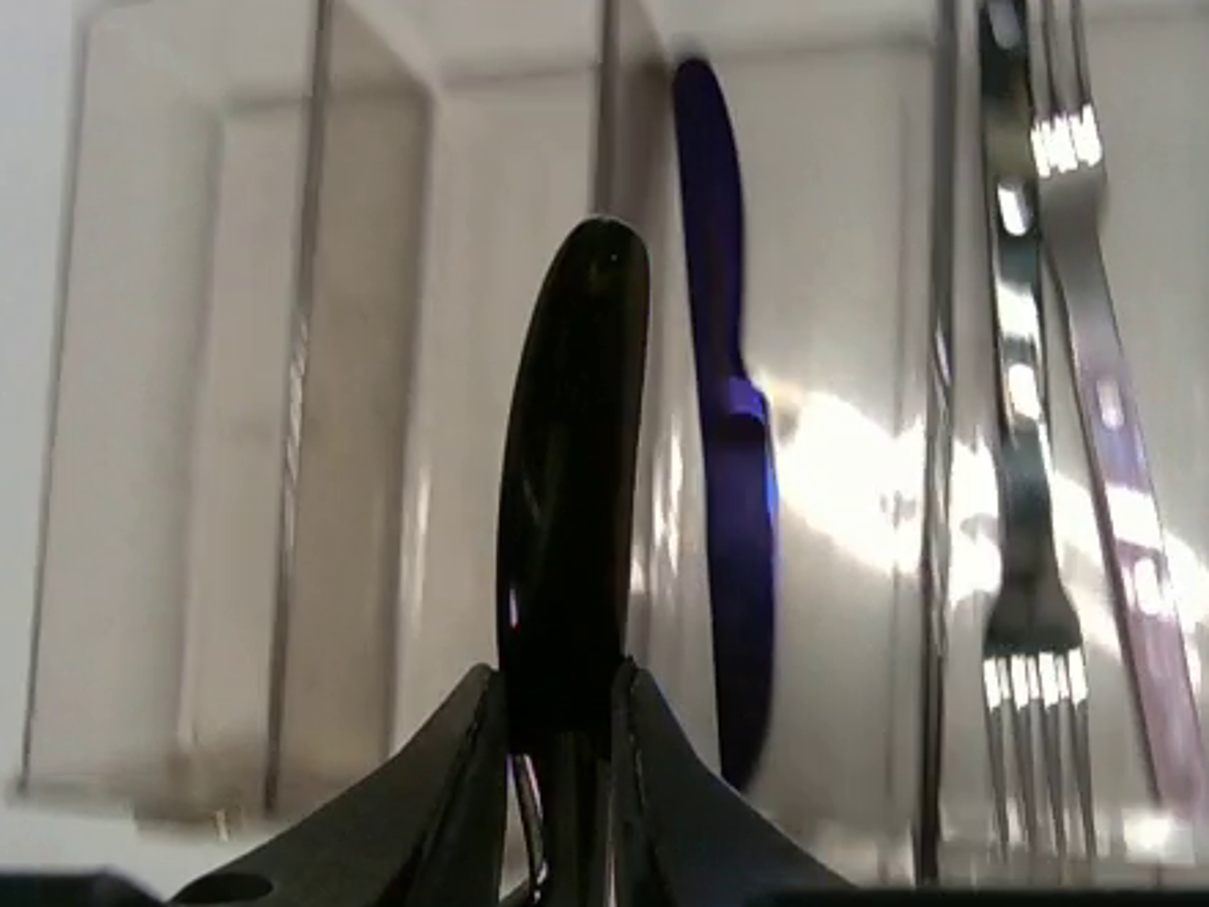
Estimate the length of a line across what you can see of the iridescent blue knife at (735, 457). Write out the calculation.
Physical span ~ 19.6 cm
Endpoints: (707, 65), (758, 762)
Span in pixels = sqrt((758 - 707)**2 + (762 - 65)**2) = 699 px
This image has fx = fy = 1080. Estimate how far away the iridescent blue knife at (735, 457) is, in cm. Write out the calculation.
Distance from the camera = focal length * physical span / span in pixels = 1080 * 19.6 / 699 = 30.3 cm
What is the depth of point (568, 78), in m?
0.321
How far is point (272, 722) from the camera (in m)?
0.337
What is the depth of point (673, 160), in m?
0.309
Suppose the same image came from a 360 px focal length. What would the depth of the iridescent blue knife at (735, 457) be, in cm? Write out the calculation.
Distance from the camera = focal length * physical span / span in pixels = 360 * 19.6 / 699 = 10.1 cm
